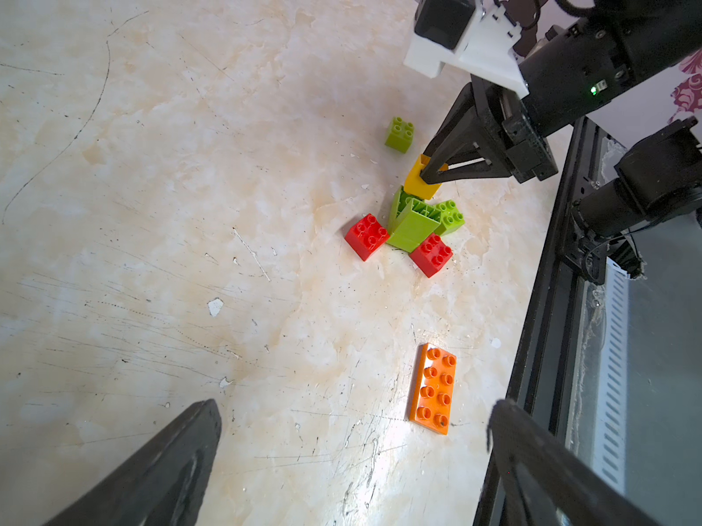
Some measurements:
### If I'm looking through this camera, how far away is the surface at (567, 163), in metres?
0.511 m.

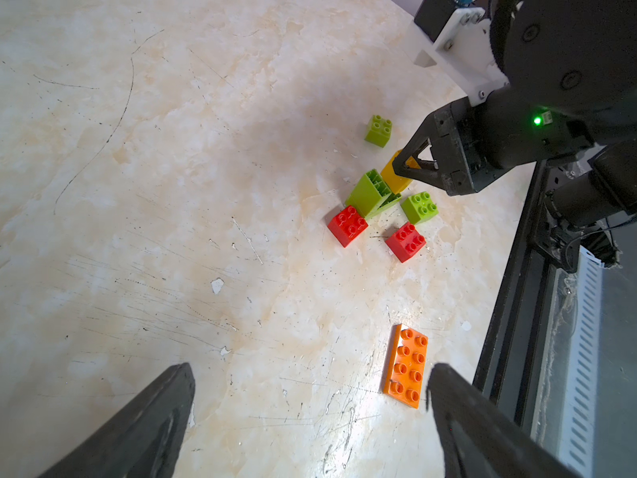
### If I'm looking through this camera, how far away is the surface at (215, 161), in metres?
0.299 m.

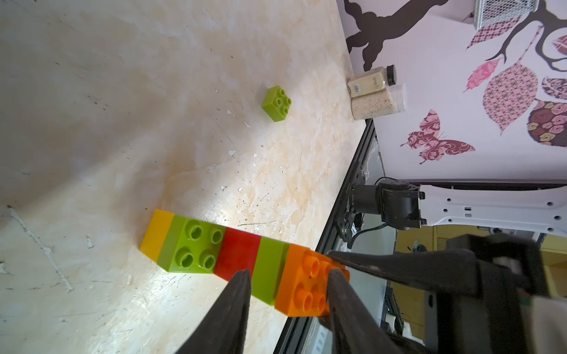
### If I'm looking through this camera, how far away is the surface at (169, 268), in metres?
0.123 m.

